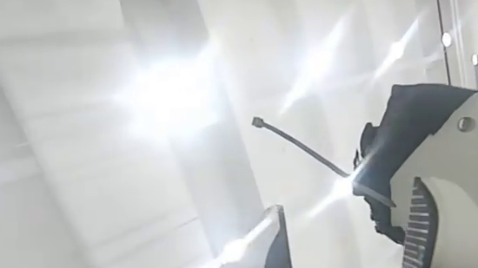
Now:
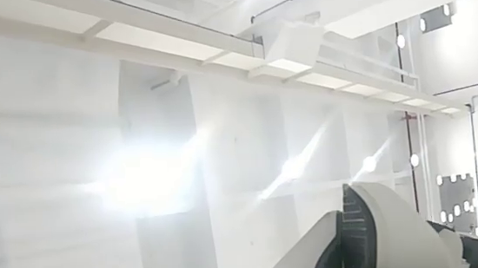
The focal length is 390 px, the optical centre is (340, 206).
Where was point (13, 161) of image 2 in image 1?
[36, 90]
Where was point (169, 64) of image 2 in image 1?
out of view
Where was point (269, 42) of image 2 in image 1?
out of view
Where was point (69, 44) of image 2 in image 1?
out of view
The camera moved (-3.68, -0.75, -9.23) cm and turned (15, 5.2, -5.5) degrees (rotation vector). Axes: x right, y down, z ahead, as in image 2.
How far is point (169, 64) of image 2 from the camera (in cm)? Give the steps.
Same point in image 1: out of view, so can't triangulate
Depth ≈ 491.6 cm
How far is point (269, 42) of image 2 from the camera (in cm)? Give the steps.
Same point in image 1: out of view, so can't triangulate
Depth ≈ 599.0 cm
